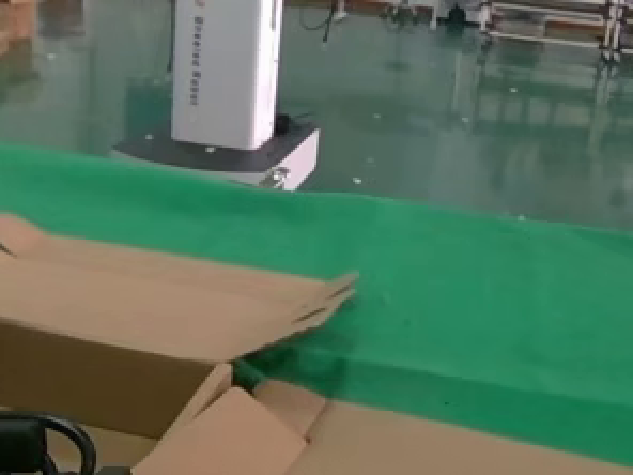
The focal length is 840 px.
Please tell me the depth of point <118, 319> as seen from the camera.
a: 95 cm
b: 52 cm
b
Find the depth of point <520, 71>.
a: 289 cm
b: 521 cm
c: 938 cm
b
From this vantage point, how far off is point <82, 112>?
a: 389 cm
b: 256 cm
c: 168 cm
a
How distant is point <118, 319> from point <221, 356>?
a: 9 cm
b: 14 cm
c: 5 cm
a
